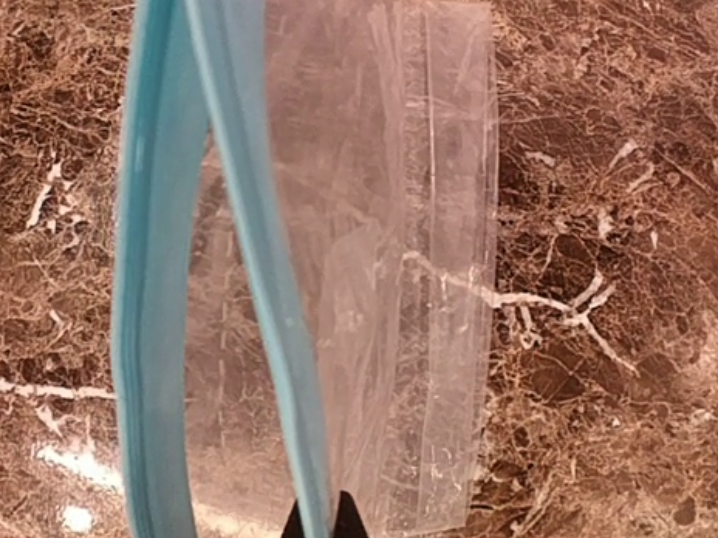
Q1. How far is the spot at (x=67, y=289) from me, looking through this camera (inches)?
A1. Close to 9.7 inches.

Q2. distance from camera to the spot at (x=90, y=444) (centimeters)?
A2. Around 24.0 centimeters.

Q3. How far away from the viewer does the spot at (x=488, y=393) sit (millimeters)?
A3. Somewhere near 243 millimeters.

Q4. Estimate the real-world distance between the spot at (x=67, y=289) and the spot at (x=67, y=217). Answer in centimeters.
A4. It comes to 3.8 centimeters.

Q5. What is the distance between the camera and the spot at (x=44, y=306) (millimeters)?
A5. 245 millimeters.

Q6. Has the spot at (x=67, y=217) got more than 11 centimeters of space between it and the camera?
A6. Yes.

